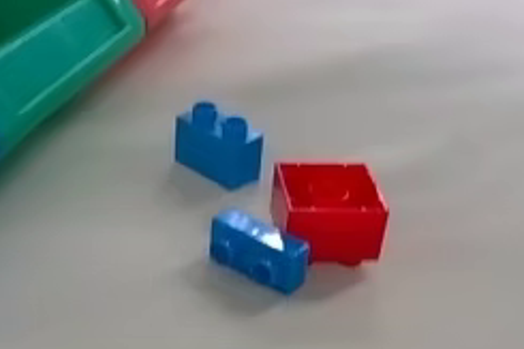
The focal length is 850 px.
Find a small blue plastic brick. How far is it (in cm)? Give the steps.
Position in the image: (214, 144)
Endpoints: (176, 124), (260, 166)
Size in the image = √((260 − 176)² + (166 − 124)²) = 94 px
Actual size ≈ 3.6 cm
Depth = focal length × actual size / size in the image = 850 × 3.6 / 94 = 32.6 cm
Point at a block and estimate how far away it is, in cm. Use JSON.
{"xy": [330, 206], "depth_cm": 27.4}
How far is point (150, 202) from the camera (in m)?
0.300
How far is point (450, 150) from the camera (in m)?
0.343
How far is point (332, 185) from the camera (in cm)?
27.8
